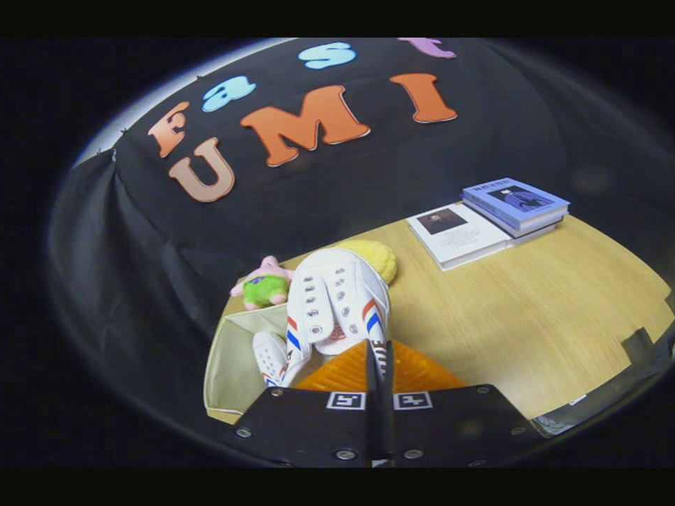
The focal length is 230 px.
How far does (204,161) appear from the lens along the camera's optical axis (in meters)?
0.70

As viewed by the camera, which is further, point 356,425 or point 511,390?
point 511,390

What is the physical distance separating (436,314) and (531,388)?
0.23 meters

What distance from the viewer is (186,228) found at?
0.86 meters

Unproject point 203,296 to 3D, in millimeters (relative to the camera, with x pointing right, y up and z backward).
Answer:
(-697, -236, -1017)

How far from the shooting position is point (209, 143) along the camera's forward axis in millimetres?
659

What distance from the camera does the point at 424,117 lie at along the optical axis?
0.60 meters

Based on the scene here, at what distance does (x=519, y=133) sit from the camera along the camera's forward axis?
0.56 meters

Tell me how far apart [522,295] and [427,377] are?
1.171 feet

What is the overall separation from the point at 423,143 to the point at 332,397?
814mm

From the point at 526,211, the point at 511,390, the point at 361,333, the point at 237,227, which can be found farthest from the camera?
the point at 237,227

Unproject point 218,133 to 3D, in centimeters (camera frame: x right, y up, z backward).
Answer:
(-45.7, 48.7, -64.0)

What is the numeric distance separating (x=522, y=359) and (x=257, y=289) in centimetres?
58.5

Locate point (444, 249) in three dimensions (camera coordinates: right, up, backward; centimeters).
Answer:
(23.2, 1.0, -46.7)

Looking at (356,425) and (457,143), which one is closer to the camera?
(356,425)

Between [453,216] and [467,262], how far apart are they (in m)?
0.20

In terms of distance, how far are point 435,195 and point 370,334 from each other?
2.542ft

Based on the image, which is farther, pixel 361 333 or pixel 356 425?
pixel 361 333

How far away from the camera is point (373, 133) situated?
65.2 centimetres

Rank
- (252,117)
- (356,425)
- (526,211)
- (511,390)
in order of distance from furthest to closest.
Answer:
(252,117) > (526,211) > (511,390) > (356,425)

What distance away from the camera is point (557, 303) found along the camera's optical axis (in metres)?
0.24

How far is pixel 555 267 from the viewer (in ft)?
0.99

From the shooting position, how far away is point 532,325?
247 millimetres
